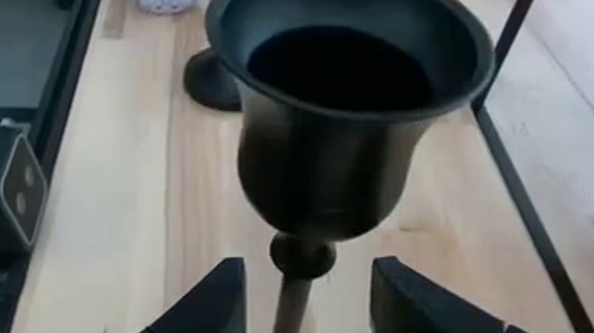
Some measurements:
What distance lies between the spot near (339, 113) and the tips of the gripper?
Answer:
58 millimeters
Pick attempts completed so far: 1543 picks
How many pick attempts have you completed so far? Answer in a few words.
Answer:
1543 picks
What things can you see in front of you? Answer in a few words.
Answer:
Dark goblet-shaped object, wooden surface, gripper fingers, dark box at left
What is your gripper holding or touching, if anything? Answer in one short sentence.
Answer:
The gripper doesn't appear to be holding anything, with its fingers open near the stem of a dark cup-shaped object.
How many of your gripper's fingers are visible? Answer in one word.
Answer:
Two
